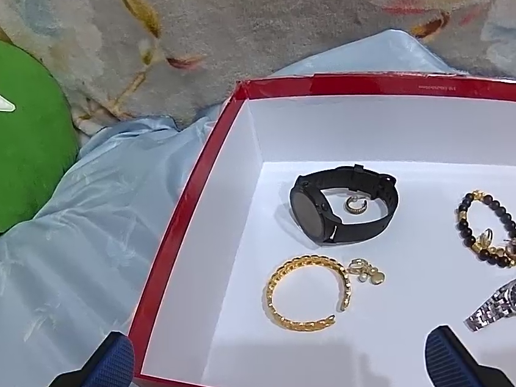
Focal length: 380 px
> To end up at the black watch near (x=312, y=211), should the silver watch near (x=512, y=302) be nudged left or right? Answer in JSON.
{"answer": "left"}
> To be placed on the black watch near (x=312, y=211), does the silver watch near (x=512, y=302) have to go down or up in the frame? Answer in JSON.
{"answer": "up"}
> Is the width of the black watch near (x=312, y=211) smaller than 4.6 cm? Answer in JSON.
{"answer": false}
